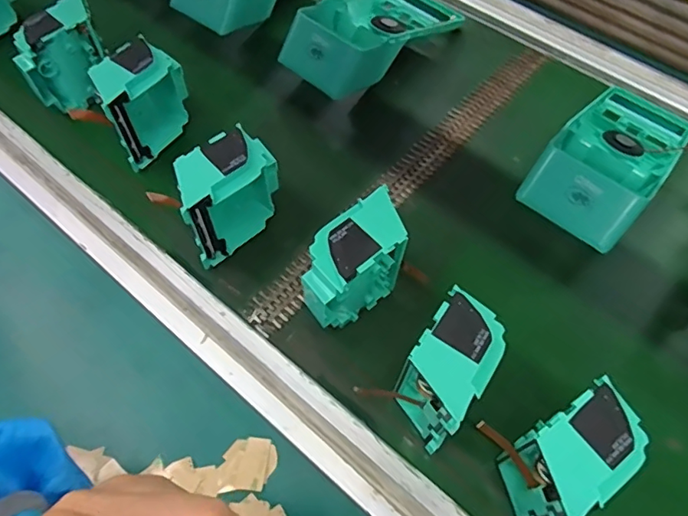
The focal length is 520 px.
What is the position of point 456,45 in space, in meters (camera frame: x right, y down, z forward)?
(0.114, -0.215, 0.522)

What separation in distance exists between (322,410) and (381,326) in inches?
2.78

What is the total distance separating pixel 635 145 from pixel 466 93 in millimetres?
151

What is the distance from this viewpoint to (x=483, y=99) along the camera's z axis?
0.48 meters

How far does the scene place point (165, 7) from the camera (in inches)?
21.44

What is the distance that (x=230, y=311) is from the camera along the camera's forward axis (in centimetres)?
36.5

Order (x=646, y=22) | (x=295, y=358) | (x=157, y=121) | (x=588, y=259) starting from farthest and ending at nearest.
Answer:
(x=646, y=22) > (x=157, y=121) > (x=588, y=259) > (x=295, y=358)

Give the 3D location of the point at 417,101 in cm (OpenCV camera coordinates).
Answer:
(6.8, -14.5, 47.6)

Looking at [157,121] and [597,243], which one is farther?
[157,121]

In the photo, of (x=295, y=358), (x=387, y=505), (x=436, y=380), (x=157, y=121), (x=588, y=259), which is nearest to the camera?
(x=436, y=380)

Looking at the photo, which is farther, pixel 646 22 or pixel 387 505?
pixel 646 22

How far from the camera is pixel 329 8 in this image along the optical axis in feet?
1.60

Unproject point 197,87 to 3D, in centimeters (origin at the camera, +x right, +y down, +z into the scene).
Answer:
(-13.0, -15.1, 45.5)

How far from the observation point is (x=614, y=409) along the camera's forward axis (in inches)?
10.32

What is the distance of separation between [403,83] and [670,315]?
298 millimetres

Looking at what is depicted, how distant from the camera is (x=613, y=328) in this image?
36.7 centimetres

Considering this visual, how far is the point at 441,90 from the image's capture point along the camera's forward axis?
483 mm

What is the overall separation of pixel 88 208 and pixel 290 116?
7.40 inches

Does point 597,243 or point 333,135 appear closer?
point 597,243

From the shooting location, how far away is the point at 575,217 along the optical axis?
37.3cm

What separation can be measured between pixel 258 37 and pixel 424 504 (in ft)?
1.54

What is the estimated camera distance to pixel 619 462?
250 millimetres

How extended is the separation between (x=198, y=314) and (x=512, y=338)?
22.0 centimetres
